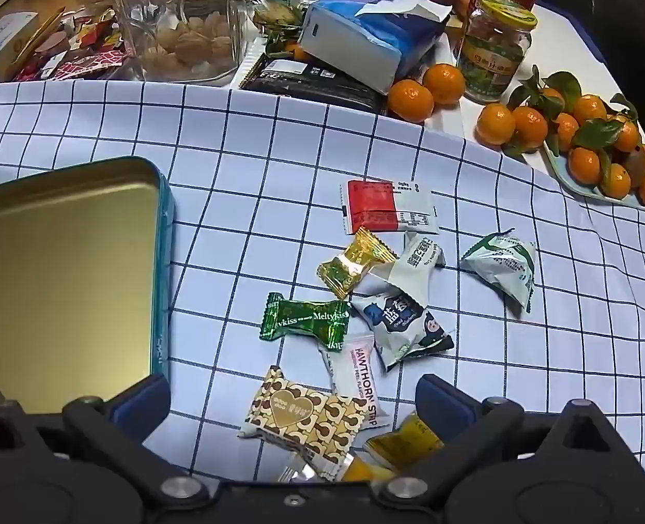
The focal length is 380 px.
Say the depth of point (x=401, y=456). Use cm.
21 centimeters

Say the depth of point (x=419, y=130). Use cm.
31 centimeters

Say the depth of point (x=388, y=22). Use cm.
30 centimeters

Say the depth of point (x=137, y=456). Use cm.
6 centimeters

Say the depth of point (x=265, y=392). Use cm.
23 centimeters

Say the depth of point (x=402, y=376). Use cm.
25 centimeters

